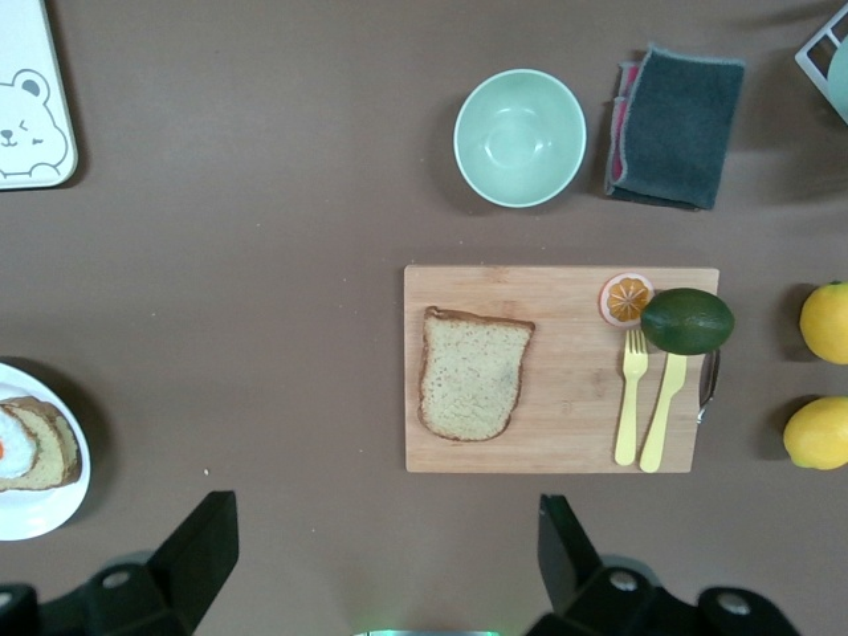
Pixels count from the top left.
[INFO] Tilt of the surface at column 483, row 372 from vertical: 84°
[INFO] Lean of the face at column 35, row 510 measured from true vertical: 76°
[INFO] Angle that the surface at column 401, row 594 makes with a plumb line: 90°
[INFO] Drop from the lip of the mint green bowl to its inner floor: 0.04 m
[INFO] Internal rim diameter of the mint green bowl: 0.11 m
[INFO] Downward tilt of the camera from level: 77°
